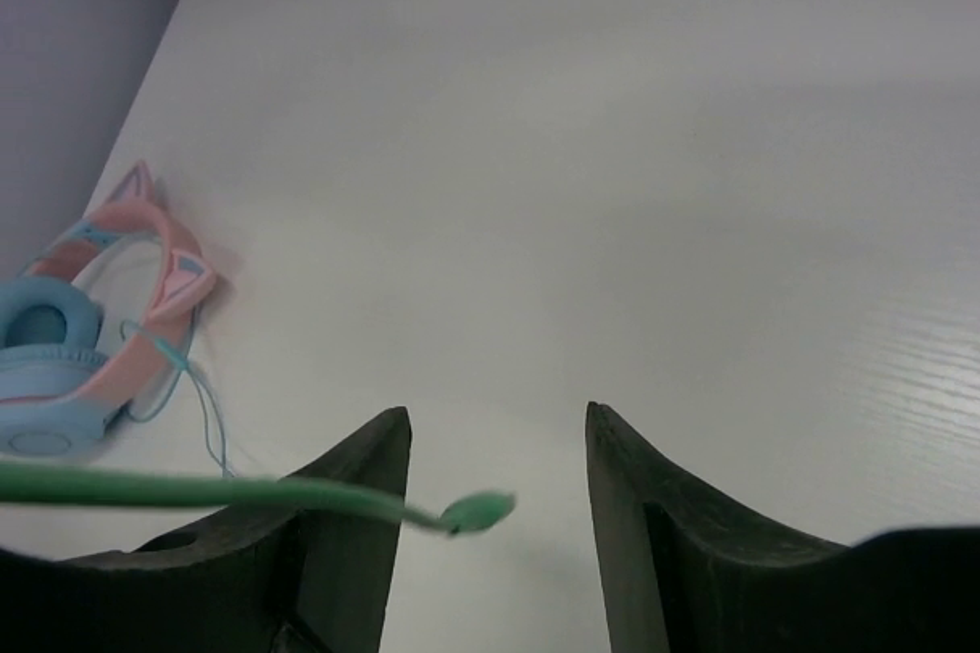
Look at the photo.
(1) Is the cat-ear headphones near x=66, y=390 over to the left of my hand?
1. No
2. Yes
Solution: 2.
(2) Does the ear cup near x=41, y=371 show up to the right of the hand in the frame?
1. No
2. Yes
Solution: 1.
(3) Does pushing the gripper 4 inches ahead make its fingertips overshoot the ear cup?
1. Yes
2. No
Solution: 2.
